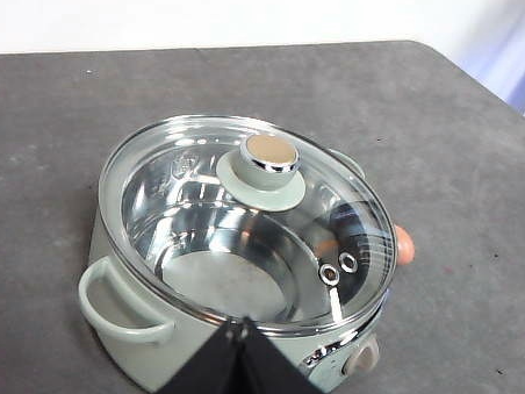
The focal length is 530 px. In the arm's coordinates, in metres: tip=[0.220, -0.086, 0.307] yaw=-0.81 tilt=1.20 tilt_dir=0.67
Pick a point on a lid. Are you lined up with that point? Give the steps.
Lid: at (227, 224)
Spot straight below the gripper: below the image
Offset right in the image ≈ 0.044 m
Offset up in the image ≈ 0.313 m
Image right, in the arm's axes = (cos(yaw), sin(yaw)) = (cos(-0.81), sin(-0.81)) = (0.689, -0.724)
Image up, in the arm's axes = (-sin(yaw), cos(yaw)) = (0.724, 0.689)
Move = offset right · image right + offset up · image up = 0.044 · (0.689, -0.724) + 0.313 · (0.724, 0.689) = (0.257, 0.184) m
New position = tip + move = (0.220, -0.086) + (0.257, 0.184) = (0.477, 0.098) m
Length of the move = √(0.257² + 0.184²) = 0.316 m
Lined up (within 0.02 m)? 0.316 ≥ 0.02, so no
